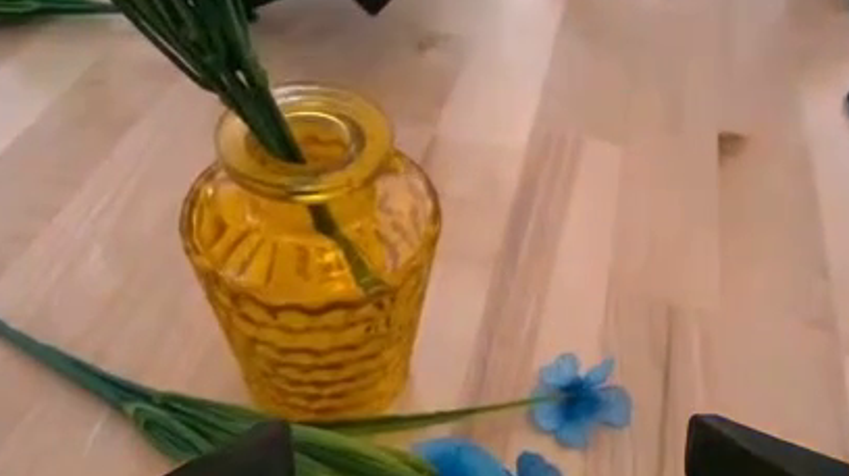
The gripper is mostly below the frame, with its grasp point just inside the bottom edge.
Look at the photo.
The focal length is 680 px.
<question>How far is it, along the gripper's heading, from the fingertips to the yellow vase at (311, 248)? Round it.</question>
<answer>approximately 8 cm</answer>
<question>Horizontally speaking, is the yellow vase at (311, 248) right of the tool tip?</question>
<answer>no</answer>
